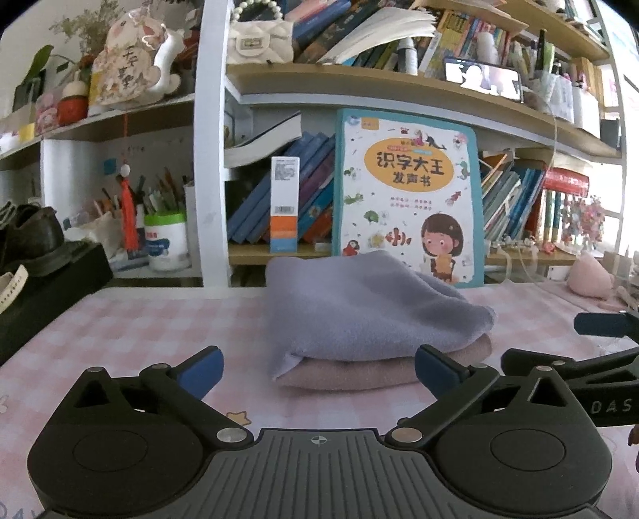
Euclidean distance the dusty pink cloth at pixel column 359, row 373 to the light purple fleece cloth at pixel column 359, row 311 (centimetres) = 4.8
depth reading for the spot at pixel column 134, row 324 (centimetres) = 30.6
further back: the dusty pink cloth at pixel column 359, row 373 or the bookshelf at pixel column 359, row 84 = bookshelf
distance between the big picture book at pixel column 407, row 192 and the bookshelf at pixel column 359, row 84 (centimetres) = 19.5
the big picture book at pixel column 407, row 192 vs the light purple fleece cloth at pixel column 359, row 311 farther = big picture book
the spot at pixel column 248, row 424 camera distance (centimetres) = 18.5
